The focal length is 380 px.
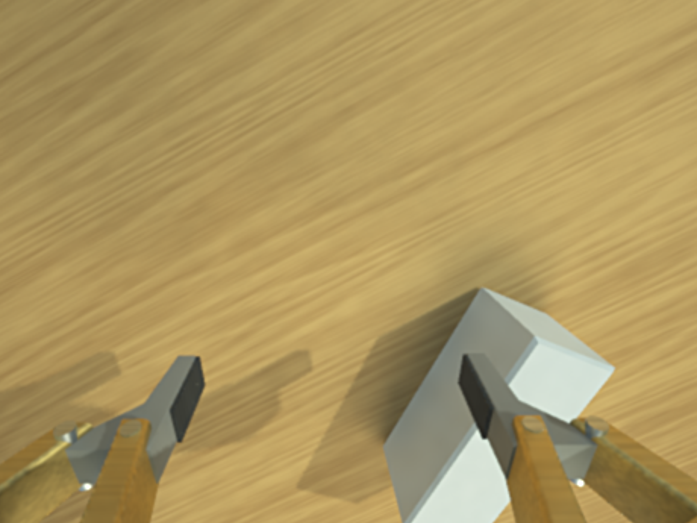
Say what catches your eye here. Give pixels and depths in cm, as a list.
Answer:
- block [443,429]: 15.3 cm

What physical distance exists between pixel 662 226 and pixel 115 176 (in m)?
0.219

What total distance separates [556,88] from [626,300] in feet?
0.333

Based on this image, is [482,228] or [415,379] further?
[415,379]

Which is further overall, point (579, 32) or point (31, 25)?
point (579, 32)

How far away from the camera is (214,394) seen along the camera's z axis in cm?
17.0

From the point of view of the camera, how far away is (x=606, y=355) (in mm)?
188

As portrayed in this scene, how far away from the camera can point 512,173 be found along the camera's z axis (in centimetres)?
15.1

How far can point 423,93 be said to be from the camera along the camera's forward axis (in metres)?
0.137

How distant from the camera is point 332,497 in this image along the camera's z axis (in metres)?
0.201

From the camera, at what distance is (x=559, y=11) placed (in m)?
0.133

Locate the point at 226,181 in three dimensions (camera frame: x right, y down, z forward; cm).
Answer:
(-4.5, -2.9, 13.9)

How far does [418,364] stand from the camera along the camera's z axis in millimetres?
177

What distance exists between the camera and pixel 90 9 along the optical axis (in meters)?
0.116

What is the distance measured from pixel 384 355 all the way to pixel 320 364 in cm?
2.9

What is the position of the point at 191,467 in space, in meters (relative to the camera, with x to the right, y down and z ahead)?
(-0.077, 0.101, 0.183)

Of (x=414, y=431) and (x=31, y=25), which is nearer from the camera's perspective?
(x=31, y=25)

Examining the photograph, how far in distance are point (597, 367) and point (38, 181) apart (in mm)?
205
